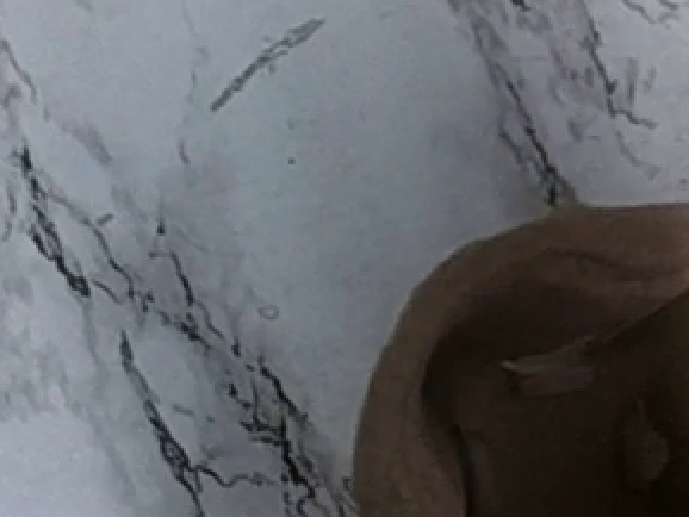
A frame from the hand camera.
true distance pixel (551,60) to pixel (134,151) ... 9cm
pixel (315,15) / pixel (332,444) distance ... 9cm
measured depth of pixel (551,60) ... 17cm
